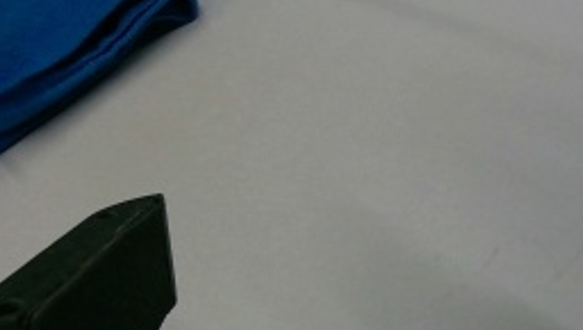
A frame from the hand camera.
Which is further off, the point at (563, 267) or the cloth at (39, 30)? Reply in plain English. The cloth at (39, 30) is more distant.
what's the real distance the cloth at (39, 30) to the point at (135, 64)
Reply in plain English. I get 6.7 centimetres.
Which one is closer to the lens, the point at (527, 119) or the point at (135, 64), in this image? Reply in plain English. It's the point at (527, 119).
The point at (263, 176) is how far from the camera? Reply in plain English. I'd estimate 19.3 centimetres.
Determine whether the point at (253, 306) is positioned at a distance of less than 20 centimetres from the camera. Yes.
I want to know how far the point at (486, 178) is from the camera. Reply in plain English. About 15.9 centimetres from the camera.
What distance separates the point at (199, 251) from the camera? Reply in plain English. The point at (199, 251) sits about 17.9 centimetres away.
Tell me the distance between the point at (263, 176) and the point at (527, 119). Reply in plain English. The distance is about 10.0 centimetres.
